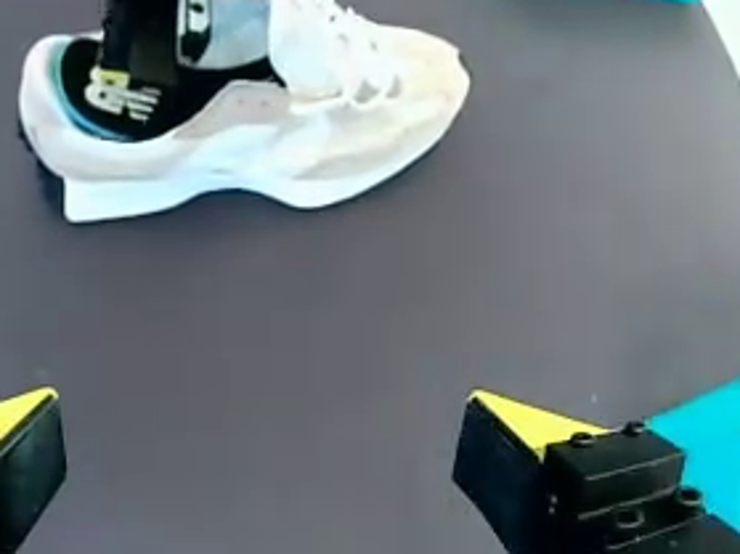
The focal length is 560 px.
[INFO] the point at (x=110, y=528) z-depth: 293 millimeters.
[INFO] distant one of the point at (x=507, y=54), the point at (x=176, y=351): The point at (x=507, y=54).
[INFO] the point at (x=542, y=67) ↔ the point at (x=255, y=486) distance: 396 millimeters.
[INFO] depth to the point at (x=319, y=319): 353 millimeters.
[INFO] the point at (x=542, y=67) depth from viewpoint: 446 millimeters.
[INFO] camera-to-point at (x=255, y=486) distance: 322 millimeters.
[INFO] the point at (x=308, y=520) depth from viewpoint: 325 millimeters.
